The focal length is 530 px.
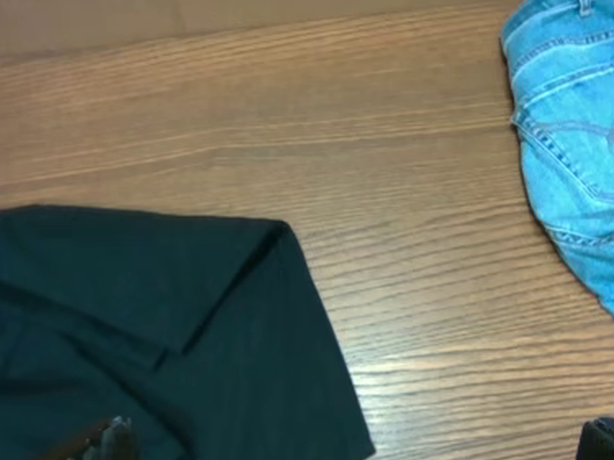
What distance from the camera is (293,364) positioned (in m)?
0.421

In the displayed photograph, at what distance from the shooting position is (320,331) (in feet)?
1.415

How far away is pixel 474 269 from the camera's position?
44.2 centimetres

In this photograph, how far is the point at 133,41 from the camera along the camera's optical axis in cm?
59.5

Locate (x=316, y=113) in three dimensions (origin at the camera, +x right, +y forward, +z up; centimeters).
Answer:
(1.1, 53.0, 11.4)

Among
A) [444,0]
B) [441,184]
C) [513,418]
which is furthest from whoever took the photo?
[444,0]

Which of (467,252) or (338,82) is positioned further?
(338,82)

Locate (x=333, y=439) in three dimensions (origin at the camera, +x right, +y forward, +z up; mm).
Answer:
(20, 392, -157)

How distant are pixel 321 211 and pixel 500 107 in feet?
0.686

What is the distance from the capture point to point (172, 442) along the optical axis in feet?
1.302

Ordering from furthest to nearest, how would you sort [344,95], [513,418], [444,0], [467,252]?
[444,0] → [344,95] → [467,252] → [513,418]

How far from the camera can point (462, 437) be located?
383mm

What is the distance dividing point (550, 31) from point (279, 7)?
27.5 cm

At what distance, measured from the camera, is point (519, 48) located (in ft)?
1.644

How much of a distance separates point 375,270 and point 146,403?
0.210m

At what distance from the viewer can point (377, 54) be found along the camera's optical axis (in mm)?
557

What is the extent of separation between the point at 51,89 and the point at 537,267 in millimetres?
510

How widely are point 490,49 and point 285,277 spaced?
324 mm

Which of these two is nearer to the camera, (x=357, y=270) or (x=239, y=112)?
(x=357, y=270)

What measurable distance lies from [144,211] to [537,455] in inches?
15.21

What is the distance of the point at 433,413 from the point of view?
39.3 cm

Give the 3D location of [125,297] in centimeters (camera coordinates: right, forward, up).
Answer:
(-14.8, 45.0, -5.6)

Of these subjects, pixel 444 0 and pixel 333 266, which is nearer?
pixel 333 266
